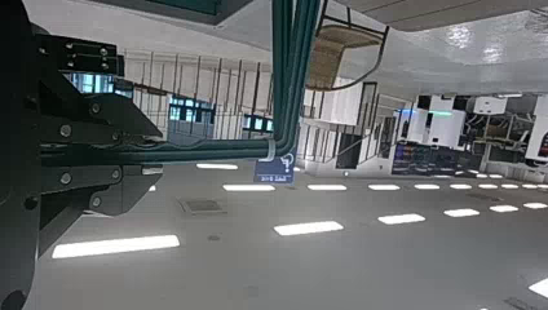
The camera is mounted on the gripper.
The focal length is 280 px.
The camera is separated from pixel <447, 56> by 316.6 cm.
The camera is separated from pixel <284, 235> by 408.4 cm.
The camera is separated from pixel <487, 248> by 439.3 cm.
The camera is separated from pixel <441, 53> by 309.4 cm.
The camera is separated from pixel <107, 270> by 287.5 cm.
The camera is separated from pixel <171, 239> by 359.9 cm.
